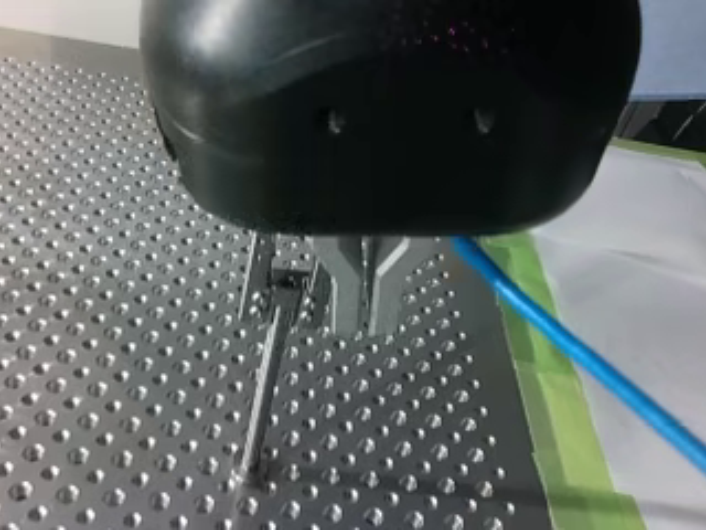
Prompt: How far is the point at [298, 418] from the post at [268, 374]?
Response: It's about 86 millimetres.

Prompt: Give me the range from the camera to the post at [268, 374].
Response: Somewhere near 274 millimetres.

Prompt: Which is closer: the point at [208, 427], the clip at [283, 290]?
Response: the clip at [283, 290]

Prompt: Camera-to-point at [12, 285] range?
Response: Its depth is about 379 millimetres.

